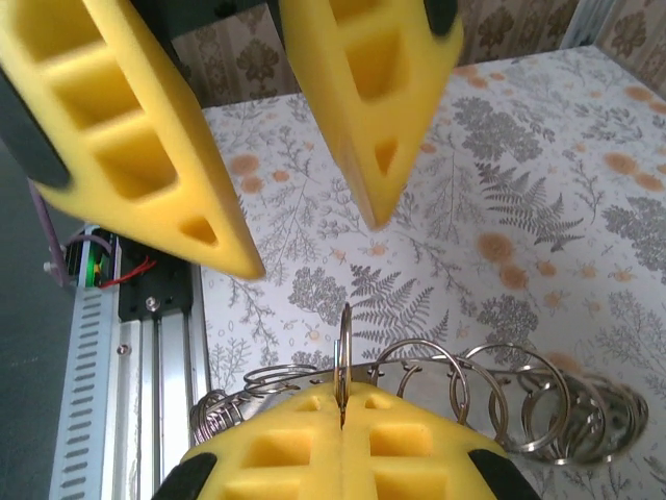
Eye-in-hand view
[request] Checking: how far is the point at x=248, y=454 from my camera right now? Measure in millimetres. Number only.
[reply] 66
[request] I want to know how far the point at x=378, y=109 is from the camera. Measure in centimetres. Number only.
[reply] 7.2
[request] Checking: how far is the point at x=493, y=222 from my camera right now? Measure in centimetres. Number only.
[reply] 47.4
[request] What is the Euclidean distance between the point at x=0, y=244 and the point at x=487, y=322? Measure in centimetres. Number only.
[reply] 54.9
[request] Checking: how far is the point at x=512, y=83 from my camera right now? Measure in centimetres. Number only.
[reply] 64.2
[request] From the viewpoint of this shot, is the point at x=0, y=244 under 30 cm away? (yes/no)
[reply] no
